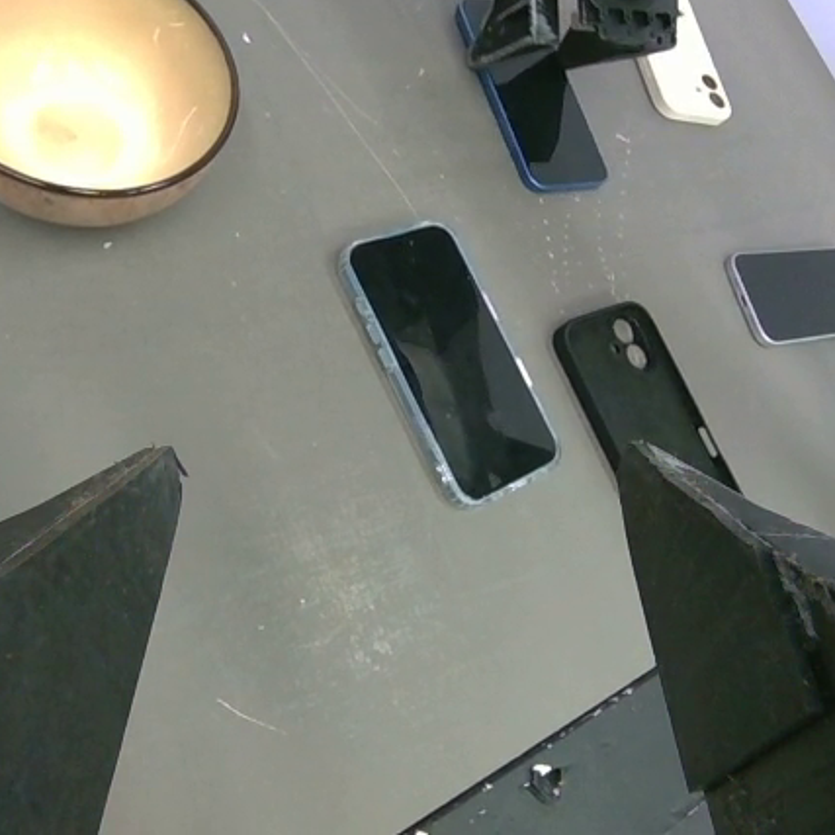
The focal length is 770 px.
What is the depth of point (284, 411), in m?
0.360
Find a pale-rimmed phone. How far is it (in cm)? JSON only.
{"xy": [450, 362], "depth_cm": 39.9}
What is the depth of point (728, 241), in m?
0.554
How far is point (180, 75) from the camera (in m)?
0.350
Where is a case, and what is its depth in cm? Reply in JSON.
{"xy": [640, 390], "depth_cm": 45.4}
